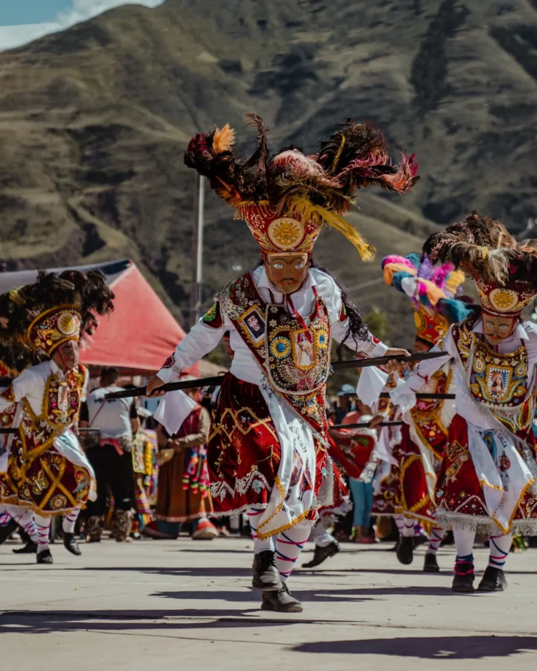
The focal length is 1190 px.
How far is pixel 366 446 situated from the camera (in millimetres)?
11641

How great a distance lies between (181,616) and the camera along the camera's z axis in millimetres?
5602

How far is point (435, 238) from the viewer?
7570 mm

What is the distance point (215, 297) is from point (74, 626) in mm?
1897

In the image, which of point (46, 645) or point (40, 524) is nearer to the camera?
point (46, 645)

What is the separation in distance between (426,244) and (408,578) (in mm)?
2469

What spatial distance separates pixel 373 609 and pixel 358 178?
2238 millimetres

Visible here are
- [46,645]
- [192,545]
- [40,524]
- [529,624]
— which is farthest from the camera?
[192,545]

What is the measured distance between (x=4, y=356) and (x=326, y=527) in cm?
359

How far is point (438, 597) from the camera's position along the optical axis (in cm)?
677

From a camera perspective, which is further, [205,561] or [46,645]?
[205,561]

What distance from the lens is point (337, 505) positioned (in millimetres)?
7277

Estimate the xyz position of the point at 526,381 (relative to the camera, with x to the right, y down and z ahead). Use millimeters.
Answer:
(1588, 285, 7352)

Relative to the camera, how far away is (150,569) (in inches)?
356

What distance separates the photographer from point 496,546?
725 cm

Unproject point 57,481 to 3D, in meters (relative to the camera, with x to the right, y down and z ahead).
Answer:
(-1.76, 1.22, 9.97)

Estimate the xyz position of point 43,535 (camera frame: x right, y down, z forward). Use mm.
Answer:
(-1851, 1643, 9820)

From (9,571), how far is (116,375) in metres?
4.93

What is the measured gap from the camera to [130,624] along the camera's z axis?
5254 millimetres

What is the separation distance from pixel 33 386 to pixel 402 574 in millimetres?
3398

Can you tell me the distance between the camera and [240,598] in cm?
659

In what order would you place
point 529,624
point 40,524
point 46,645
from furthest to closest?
1. point 40,524
2. point 529,624
3. point 46,645
